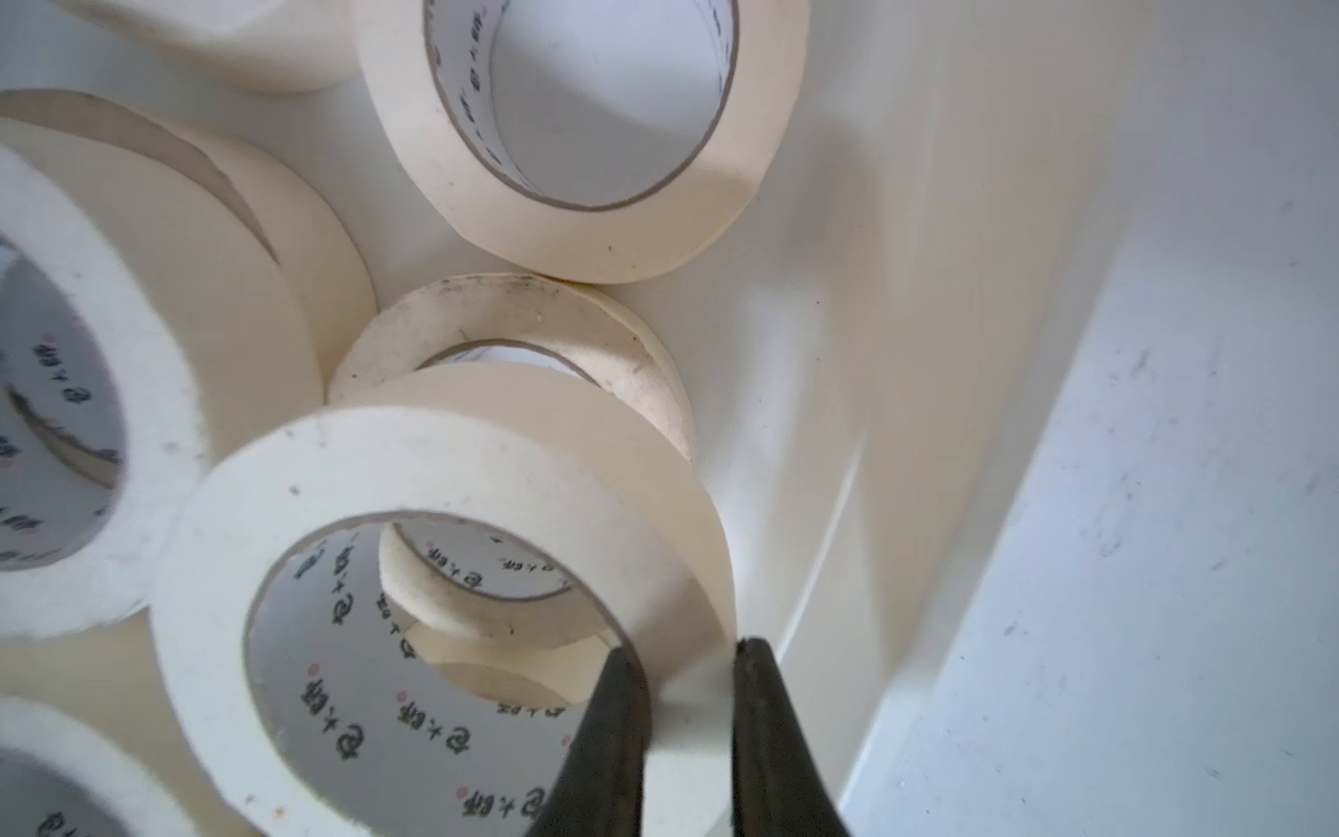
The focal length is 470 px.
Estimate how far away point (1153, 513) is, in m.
0.19
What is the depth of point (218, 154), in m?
0.12
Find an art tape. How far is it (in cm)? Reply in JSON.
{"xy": [253, 184], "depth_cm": 12.8}
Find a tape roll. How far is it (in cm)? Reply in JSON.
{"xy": [583, 126], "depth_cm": 14.9}
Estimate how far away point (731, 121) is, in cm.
12.3
